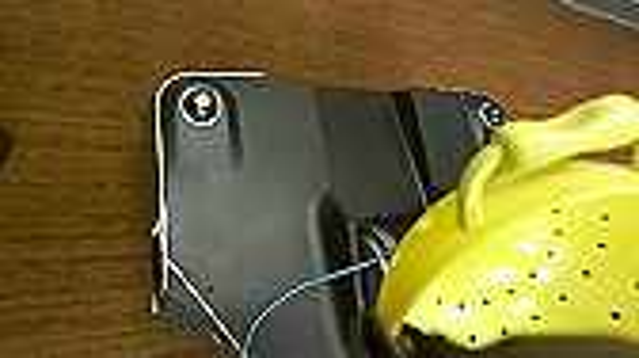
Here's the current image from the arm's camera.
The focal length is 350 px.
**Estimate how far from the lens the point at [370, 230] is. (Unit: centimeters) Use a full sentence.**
In camera coordinates, the point at [370, 230] has a depth of 42.8 cm.

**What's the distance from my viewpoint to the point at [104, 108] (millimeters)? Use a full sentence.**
From the lens, the point at [104, 108] is about 526 mm away.

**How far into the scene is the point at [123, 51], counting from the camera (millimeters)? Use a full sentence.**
In camera coordinates, the point at [123, 51] has a depth of 571 mm.

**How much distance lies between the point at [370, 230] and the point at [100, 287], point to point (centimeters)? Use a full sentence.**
Measured point to point, the point at [370, 230] and the point at [100, 287] are 38.4 cm apart.

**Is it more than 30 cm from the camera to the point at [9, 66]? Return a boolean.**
true

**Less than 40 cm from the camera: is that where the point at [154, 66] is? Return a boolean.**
false

